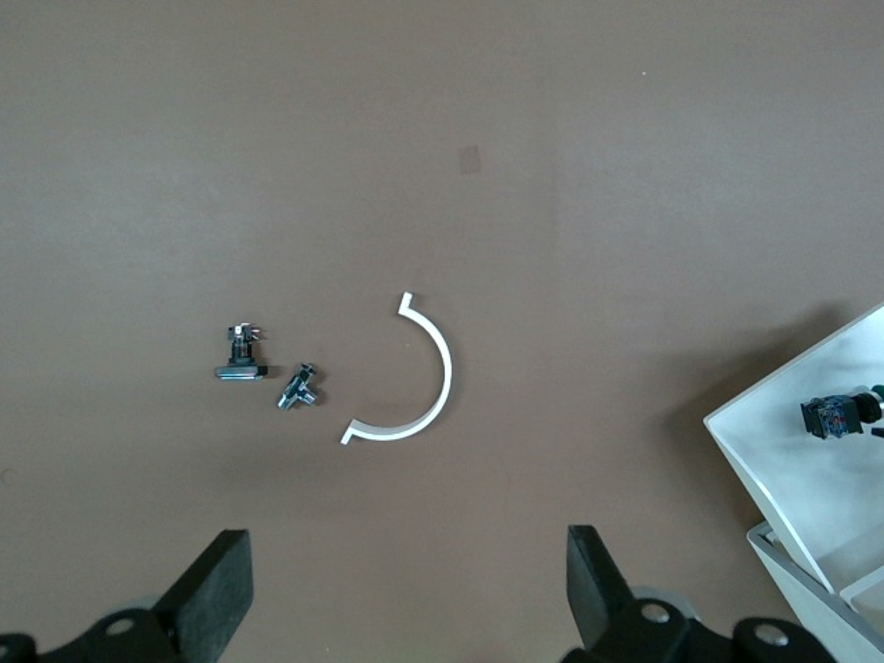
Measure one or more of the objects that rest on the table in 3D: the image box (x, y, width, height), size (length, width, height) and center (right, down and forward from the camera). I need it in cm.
1. small metal cross connector: [215, 323, 53, 57]; [6.0, 5.7, 2.0]; [-23.5, 2.4, 63.2] cm
2. small metal cross connector: [278, 363, 38, 47]; [5.8, 3.5, 1.7]; [-16.5, 7.0, 63.7] cm
3. white curved plastic part: [341, 291, 111, 154]; [19.2, 9.5, 1.5]; [-4.0, 6.2, 63.4] cm

